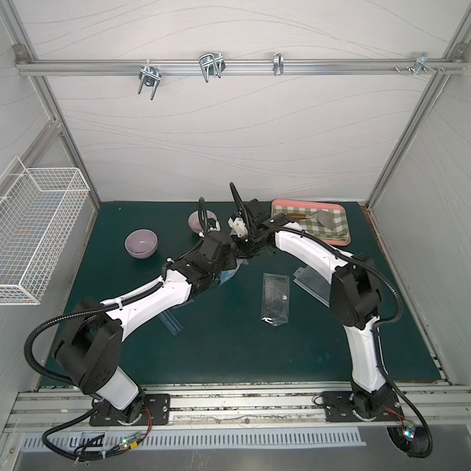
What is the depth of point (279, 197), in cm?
123.9
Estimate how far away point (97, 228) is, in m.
1.168
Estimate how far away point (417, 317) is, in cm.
96.5
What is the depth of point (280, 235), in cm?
67.0
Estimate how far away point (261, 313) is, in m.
0.923
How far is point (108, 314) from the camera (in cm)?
46.3
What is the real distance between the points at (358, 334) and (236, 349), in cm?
38.0
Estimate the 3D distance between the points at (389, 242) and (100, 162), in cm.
118.8
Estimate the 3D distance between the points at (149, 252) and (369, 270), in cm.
70.3
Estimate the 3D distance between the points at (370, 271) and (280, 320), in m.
0.425
